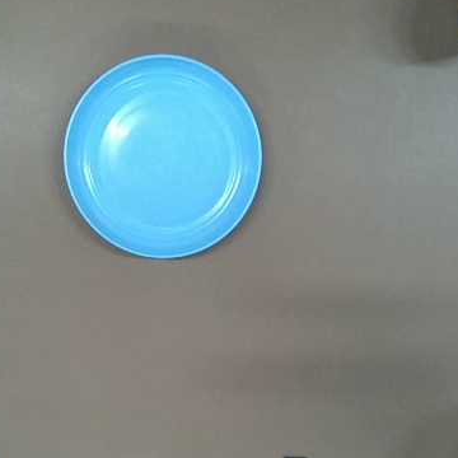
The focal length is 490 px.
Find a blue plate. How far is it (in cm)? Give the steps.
Location: (164, 146)
Edge pixels: (162, 55), (162, 257)
Span in the image = 257 - 55 = 202 px
True span ≈ 19.9 cm
Depth = focal length · true span / span in the image = 490 · 19.9 / 202 = 48.3 cm
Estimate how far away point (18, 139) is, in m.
0.51
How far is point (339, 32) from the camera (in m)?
0.49
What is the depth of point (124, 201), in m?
0.51
